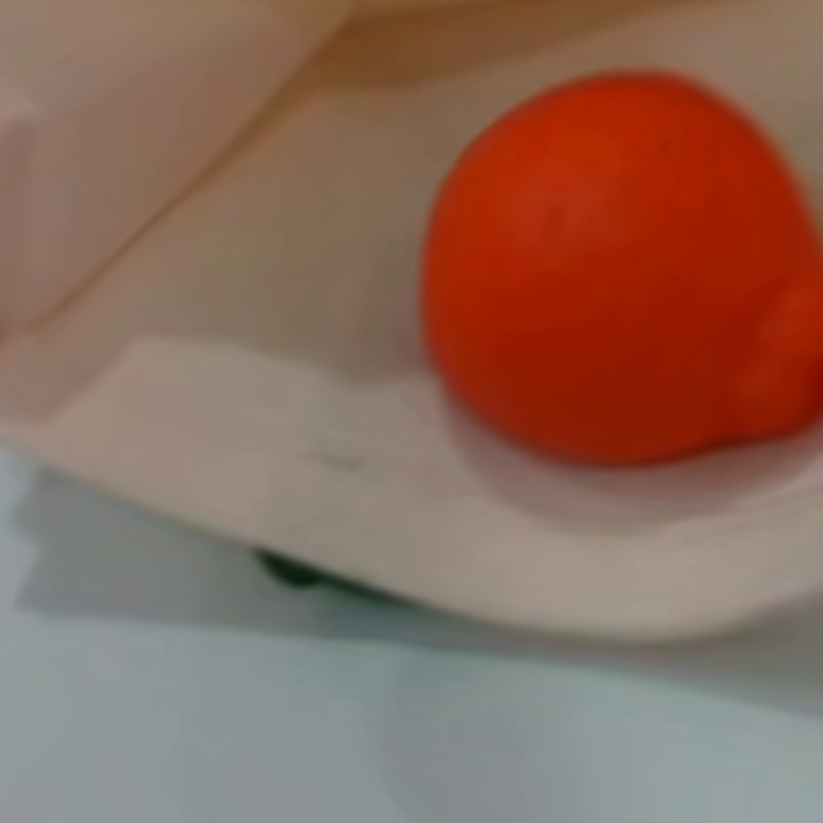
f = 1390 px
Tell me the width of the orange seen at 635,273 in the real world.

About 8.1 centimeters.

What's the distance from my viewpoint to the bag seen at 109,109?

About 32.5 centimeters.

